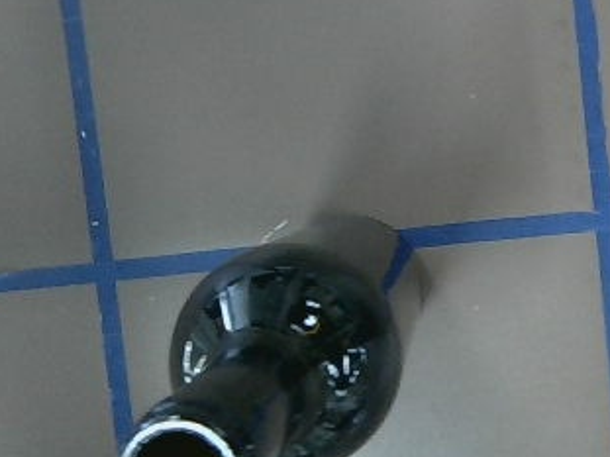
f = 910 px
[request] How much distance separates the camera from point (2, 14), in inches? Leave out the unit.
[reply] 18.0
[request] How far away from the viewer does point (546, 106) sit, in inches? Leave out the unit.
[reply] 16.0
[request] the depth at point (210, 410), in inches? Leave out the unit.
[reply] 7.9
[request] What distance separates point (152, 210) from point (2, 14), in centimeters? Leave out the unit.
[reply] 11.9
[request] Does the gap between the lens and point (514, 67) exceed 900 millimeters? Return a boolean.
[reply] false
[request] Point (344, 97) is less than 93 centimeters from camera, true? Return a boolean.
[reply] true
